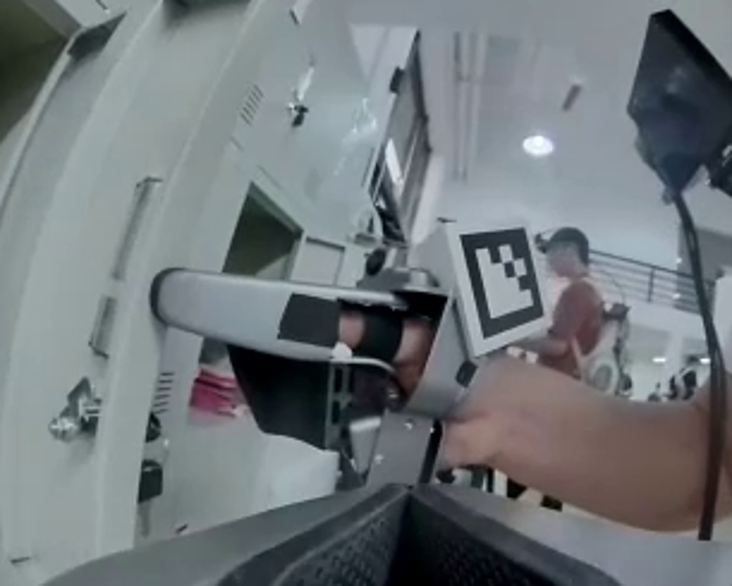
Query: Estimate how far the surface at (613, 25) lies from the surface at (180, 412) in the physical scene.
Result: Best guess: 200.5 cm.
Query: Estimate how far the surface at (412, 5) lies from the surface at (300, 171) in the physical scene.
Result: Best guess: 130.2 cm.
Query: Estimate how far the surface at (383, 340) lies from the surface at (309, 151) in the physical scene.
Result: Best guess: 69.3 cm.
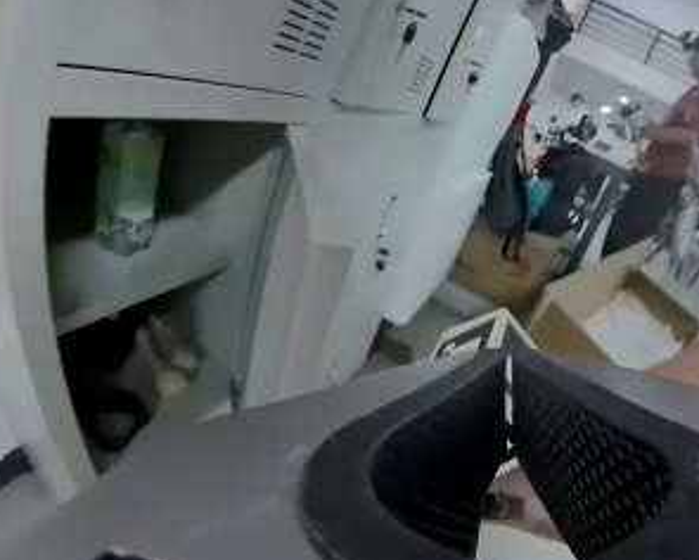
Query: Estimate how far the surface at (591, 288) lies from the surface at (588, 243) in the physical scene.
Result: Best guess: 78.4 cm.
Query: Estimate how far the surface at (280, 13) lies from the surface at (619, 70) in the physical scene.
Result: Best guess: 670.4 cm.
Query: Estimate how far the surface at (588, 103) lies from the surface at (363, 354) in the physical scene.
Result: Best guess: 607.3 cm.
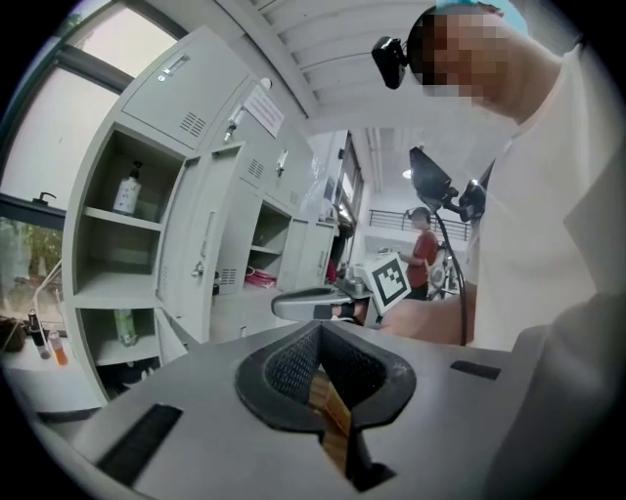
Query: Estimate how far the surface at (379, 162) lies from the surface at (239, 286) in the physical scene.
Result: Best guess: 596.7 cm.
Query: Estimate how far the surface at (266, 333) lies from the surface at (424, 143) in the physical scene.
Result: Best guess: 580.7 cm.
Query: Estimate how far the surface at (414, 325) lies from the surface at (306, 324) in the physical scene.
Result: Best guess: 21.2 cm.
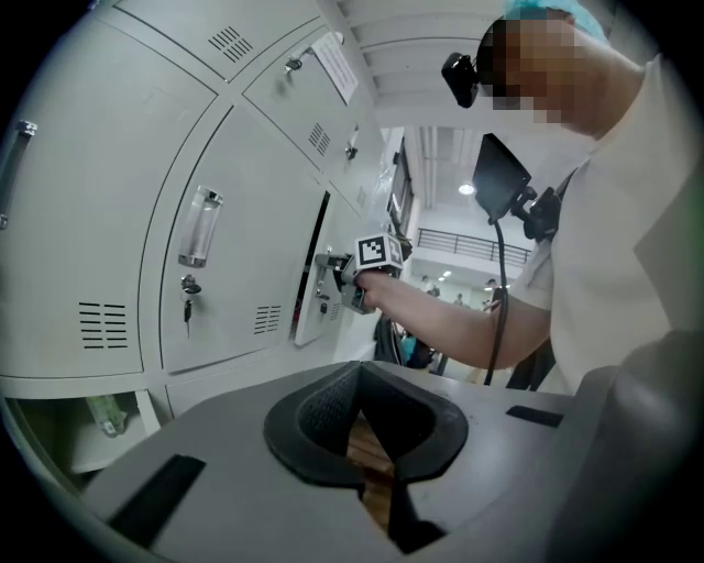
Query: Estimate how far the surface at (471, 168) lies from the surface at (270, 251) in the physical scene.
Result: Best guess: 595.0 cm.
Query: Estimate how far the surface at (298, 359) lies from the surface at (471, 246) in the physical scene.
Result: Best guess: 675.6 cm.
Query: Estimate how far the surface at (279, 187) lies from the surface at (333, 148) in the physical scene.
Result: Best guess: 23.3 cm.
